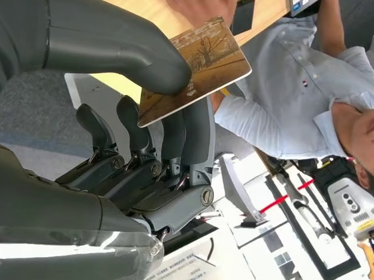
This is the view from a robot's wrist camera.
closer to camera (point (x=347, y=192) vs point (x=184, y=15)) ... point (x=184, y=15)
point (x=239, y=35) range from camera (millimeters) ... 546
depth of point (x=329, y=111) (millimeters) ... 639
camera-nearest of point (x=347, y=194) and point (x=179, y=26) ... point (x=179, y=26)
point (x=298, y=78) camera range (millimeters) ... 703
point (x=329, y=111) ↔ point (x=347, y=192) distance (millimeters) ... 1233
